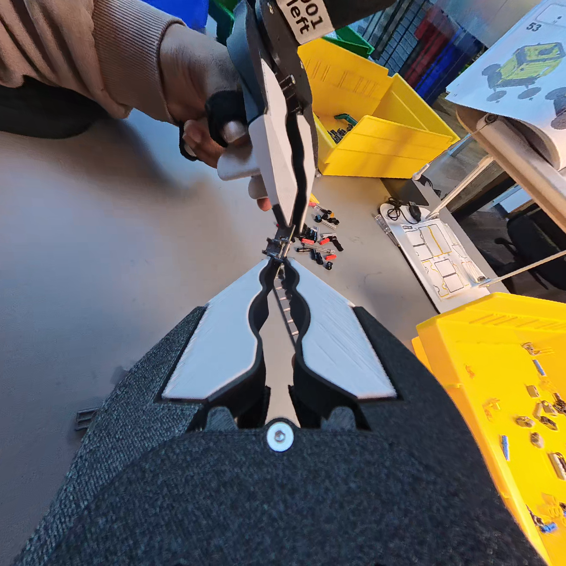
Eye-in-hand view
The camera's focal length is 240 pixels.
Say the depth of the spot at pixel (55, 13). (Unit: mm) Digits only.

165

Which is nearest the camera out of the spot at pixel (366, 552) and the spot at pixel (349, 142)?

spot at pixel (366, 552)

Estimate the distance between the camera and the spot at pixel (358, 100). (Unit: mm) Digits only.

516

